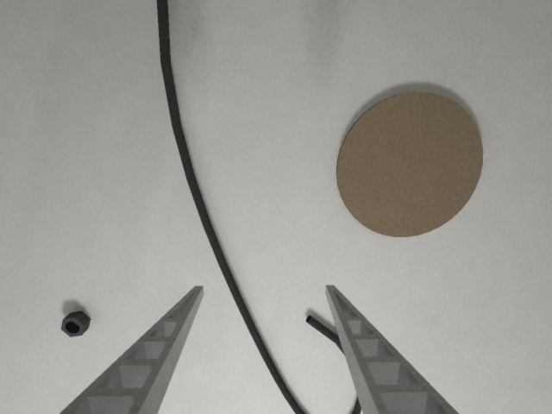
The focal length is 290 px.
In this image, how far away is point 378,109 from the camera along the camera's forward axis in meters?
0.18

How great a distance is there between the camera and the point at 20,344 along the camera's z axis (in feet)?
0.75

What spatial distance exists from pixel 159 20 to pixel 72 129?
90 millimetres

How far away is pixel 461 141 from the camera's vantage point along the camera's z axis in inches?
7.36

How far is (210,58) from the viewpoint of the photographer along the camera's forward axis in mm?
176

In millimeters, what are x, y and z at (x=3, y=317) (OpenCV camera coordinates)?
(-212, 86, 222)

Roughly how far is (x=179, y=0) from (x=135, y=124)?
0.08m

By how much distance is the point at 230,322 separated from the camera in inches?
8.88

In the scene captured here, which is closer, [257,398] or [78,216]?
[78,216]

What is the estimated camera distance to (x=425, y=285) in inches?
8.62

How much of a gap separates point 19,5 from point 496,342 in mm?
408

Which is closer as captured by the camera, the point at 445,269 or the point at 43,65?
the point at 43,65

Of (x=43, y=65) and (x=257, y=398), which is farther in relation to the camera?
(x=257, y=398)

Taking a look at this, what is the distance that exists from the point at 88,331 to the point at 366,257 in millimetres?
225

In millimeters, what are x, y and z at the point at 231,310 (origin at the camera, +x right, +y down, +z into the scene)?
(-35, 80, 223)

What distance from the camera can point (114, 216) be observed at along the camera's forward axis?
202mm

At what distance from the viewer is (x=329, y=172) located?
0.20m

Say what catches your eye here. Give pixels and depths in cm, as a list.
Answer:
- nut (73, 327): 22.2 cm
- coaster (410, 164): 19.0 cm
